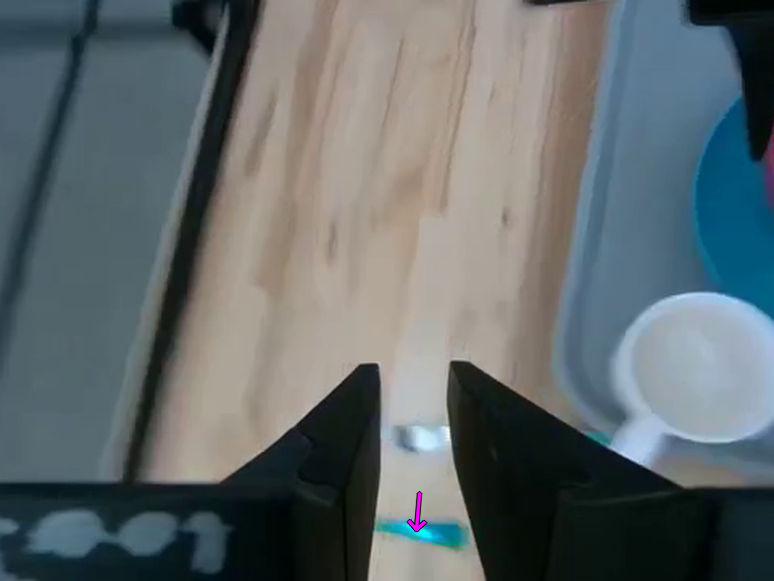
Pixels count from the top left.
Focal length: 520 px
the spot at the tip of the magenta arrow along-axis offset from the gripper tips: 228 millimeters
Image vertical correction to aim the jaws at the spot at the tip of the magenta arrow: down
